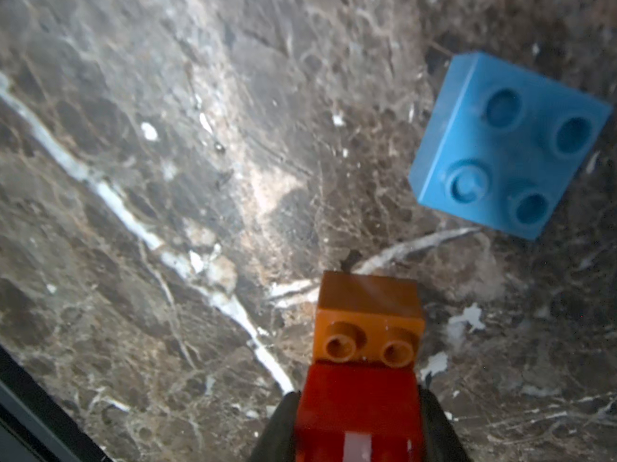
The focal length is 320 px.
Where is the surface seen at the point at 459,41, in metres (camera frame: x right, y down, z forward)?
(0.038, -0.044, 0.074)

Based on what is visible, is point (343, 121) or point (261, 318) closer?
point (343, 121)

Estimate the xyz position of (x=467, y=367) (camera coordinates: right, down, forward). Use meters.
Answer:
(0.062, 0.049, 0.117)

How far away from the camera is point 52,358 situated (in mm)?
143

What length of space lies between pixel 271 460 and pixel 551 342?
0.105m

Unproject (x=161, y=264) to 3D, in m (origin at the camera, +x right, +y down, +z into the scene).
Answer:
(-0.048, 0.010, 0.116)

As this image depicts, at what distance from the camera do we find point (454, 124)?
6.5 centimetres

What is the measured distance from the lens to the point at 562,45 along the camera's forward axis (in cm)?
7.0

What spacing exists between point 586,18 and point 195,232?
120mm

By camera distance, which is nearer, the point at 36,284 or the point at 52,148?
the point at 52,148

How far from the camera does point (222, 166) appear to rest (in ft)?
0.320

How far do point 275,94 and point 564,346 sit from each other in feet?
0.425

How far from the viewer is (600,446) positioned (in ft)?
0.415

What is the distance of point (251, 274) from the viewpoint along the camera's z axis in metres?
0.113

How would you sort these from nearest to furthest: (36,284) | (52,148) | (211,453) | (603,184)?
(603,184)
(52,148)
(36,284)
(211,453)

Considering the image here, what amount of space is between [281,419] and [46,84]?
10.3 cm

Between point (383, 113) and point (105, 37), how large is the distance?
2.87 inches

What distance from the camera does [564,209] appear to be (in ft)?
0.285

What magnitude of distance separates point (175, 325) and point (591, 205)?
14.6 centimetres

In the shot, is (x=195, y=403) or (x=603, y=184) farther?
(x=195, y=403)

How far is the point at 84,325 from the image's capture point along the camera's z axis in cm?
13.3

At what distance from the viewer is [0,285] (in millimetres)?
129

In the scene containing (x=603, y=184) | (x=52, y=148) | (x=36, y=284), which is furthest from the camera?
(x=36, y=284)
